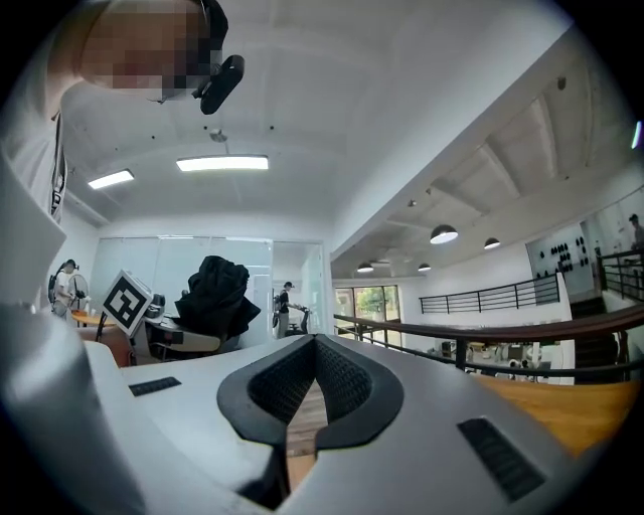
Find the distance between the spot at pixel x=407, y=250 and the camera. 576.1 cm
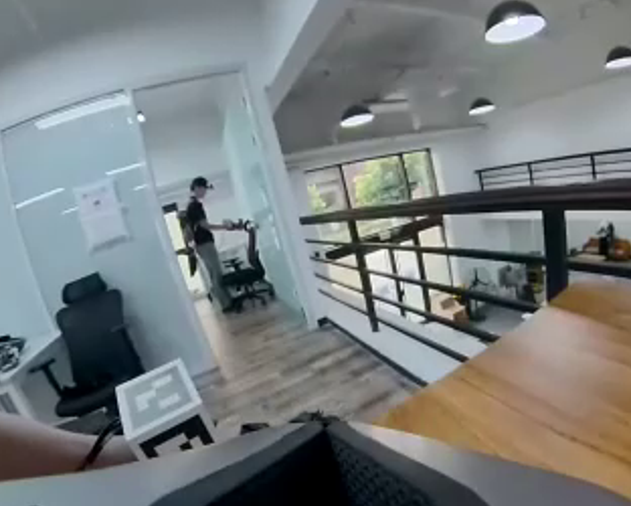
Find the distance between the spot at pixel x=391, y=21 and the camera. 352.9 cm
